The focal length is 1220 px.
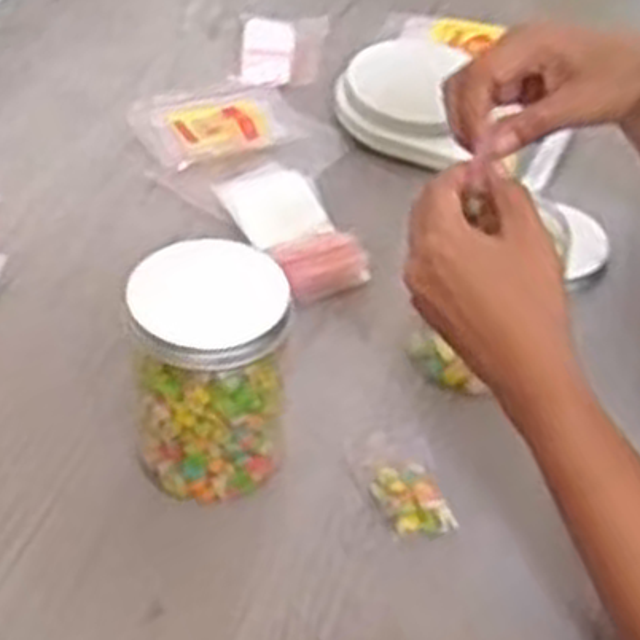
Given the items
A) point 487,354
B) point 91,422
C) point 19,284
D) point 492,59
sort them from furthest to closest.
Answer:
point 19,284, point 91,422, point 492,59, point 487,354

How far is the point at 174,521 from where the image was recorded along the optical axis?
0.718 metres

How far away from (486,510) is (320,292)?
0.685 feet

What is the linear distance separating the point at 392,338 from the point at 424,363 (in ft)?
0.113

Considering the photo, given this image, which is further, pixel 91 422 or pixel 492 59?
pixel 91 422

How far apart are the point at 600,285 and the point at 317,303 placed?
0.203 m

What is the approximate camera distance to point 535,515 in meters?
0.711

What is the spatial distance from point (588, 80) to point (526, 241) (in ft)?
0.409

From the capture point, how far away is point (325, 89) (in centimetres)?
106.4

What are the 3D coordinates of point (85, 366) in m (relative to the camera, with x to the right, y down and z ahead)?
(-0.155, 0.031, 0.793)

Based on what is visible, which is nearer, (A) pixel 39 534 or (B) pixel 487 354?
(B) pixel 487 354

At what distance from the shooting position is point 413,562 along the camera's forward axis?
693 millimetres

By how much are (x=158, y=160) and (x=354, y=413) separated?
0.306m

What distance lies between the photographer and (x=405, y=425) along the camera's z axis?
76.9 cm

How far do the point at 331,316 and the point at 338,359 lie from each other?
4.5cm

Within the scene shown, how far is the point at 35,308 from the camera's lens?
0.823 meters

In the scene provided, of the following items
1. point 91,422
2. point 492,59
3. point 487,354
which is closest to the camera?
point 487,354

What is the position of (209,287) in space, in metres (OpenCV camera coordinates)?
(-0.061, -0.018, 0.668)

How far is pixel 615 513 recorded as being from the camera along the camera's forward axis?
60.9cm

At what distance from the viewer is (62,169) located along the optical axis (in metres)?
0.959

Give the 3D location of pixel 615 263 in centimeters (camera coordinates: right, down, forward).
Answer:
(21.0, -4.0, 89.8)

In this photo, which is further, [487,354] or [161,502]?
[161,502]

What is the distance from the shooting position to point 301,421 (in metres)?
0.773
